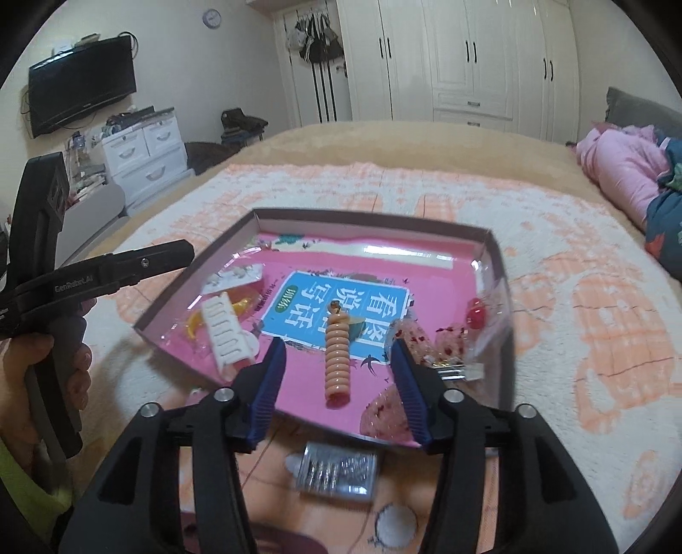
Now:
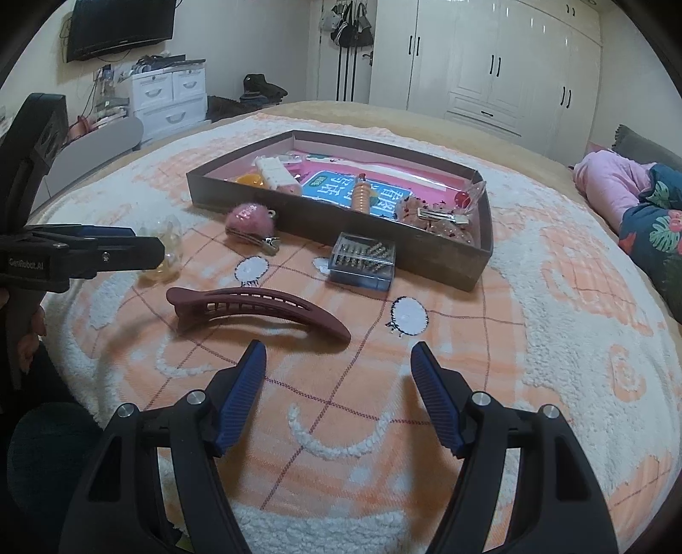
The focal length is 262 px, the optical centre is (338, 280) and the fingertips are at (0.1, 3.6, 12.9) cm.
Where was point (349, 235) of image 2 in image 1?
[317, 444]
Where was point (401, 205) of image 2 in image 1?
[393, 332]
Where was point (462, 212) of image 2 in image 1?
[474, 355]
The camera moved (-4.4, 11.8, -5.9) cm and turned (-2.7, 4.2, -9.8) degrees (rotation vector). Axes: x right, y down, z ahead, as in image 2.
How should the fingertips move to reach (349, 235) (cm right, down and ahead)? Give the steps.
Same point in image 1: (317, 444)
Lens distortion: too large to triangulate
Estimated depth ≈ 19.0 cm
Right of the camera = (x - centre x) * depth / focal length = (349 - 338) * 19.0 / 262 = 0.8 cm
Down from the camera = (y - centre y) * depth / focal length = (235 - 280) * 19.0 / 262 = -3.3 cm
From the fingertips = (right, down, depth) - fingertips = (0.8, -3.3, 19.0) - (0.1, 3.6, 12.9) = (0.7, -6.9, 6.1) cm
Is that point where the fingertips would close? no
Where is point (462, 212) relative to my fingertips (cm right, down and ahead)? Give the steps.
Same point in image 1: (474, 355)
Lens distortion: too large to triangulate
Estimated depth ≈ 21.5 cm
Right of the camera ≈ 11.3 cm
Down from the camera ≈ -6.2 cm
From the fingertips = (right, down, depth) - fingertips = (11.3, -6.2, 21.5) - (0.1, 3.6, 12.9) = (11.2, -9.8, 8.6) cm
Is that point where the fingertips would close? no
